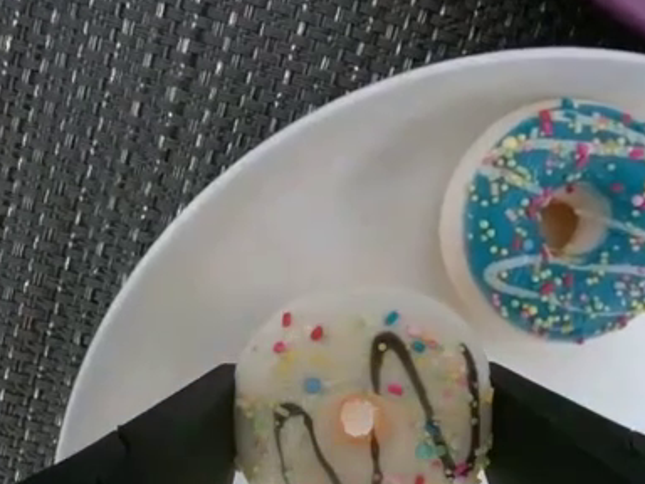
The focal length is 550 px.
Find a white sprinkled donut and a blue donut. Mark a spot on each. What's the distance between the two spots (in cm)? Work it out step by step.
White sprinkled donut: pixel (356, 420), depth: about 8.9 cm
Blue donut: pixel (573, 219), depth: about 10.5 cm
Difference in the image plane: about 5.6 cm
Depth difference = 10.5 - 8.9 = 1.6 cm
Total distance = sqrt(difference in the image plane^2 + depth difference^2) = sqrt(5.6^2 + 1.6^2) = 5.8 cm
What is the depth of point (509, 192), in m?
0.102
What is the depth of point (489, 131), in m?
0.102
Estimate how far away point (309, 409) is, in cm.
8.9
